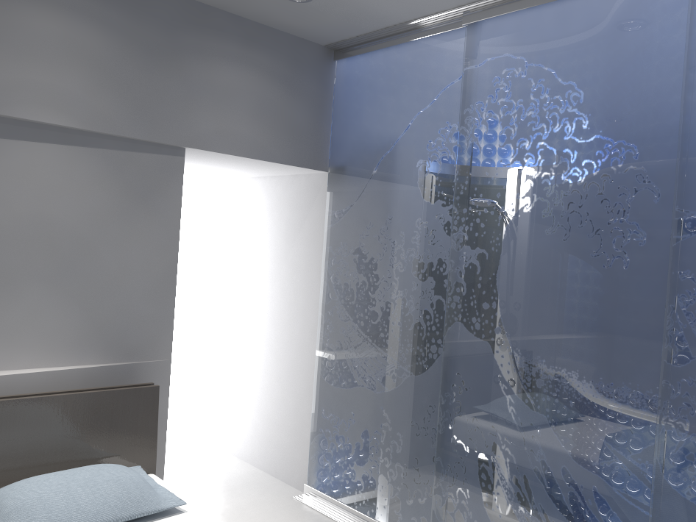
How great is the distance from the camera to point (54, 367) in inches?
119

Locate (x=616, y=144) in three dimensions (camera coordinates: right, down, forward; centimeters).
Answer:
(107, -47, 258)

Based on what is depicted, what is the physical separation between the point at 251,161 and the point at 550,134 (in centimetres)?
171

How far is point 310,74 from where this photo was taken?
12.7 feet

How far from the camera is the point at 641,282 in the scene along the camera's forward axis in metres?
2.49

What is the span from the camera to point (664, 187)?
244 cm

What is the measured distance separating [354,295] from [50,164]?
5.63 feet

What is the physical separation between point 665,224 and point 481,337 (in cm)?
97

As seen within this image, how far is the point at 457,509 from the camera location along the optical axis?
3112mm

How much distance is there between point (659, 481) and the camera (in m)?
2.39

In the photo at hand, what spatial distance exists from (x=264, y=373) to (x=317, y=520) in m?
1.12

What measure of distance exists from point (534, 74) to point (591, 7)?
1.14ft

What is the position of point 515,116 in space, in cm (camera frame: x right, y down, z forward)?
(76, -66, 295)

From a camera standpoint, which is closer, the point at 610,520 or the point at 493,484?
the point at 610,520

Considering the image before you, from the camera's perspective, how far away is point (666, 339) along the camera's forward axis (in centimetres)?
239

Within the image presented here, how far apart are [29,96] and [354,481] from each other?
2562mm

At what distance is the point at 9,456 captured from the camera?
8.88 feet

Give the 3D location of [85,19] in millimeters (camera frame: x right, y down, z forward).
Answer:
(-1189, -1096, 2976)

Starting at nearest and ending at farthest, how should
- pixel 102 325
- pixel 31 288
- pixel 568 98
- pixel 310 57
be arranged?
1. pixel 568 98
2. pixel 31 288
3. pixel 102 325
4. pixel 310 57

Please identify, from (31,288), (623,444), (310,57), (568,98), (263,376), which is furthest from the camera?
(263,376)

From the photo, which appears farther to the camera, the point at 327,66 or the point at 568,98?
the point at 327,66

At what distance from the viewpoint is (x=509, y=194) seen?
116 inches

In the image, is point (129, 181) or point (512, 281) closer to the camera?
point (512, 281)
